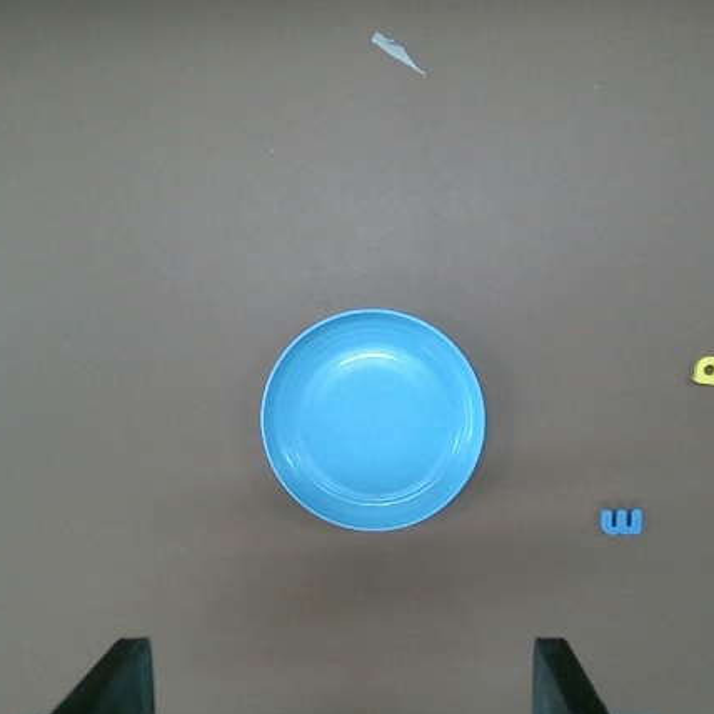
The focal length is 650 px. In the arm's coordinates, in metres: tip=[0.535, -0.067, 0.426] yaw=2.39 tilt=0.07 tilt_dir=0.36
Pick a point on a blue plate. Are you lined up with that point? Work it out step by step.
Blue plate: at (371, 401)
Where the gripper would land: (389, 404)
Error right in the picture ≈ -0.017 m
Error up in the picture ≈ 0.003 m
Picture right, in the arm's axes = (cos(yaw), sin(yaw)) = (cos(2.39), sin(2.39)) = (-0.731, 0.683)
Picture up, in the arm's axes = (-sin(yaw), cos(yaw)) = (-0.683, -0.731)
Move = error right * picture right + error up * picture up = -0.017 * (-0.731, 0.683) + 0.003 * (-0.683, -0.731) = (0.010, -0.014) m
Goal = tip + move = (0.535, -0.067) + (0.010, -0.014) = (0.545, -0.081) m
Length of the move = sqrt(0.010^2 + (-0.014)^2) = 0.017 m
Lined up (within 0.02 m)? 0.017 < 0.02, so yes
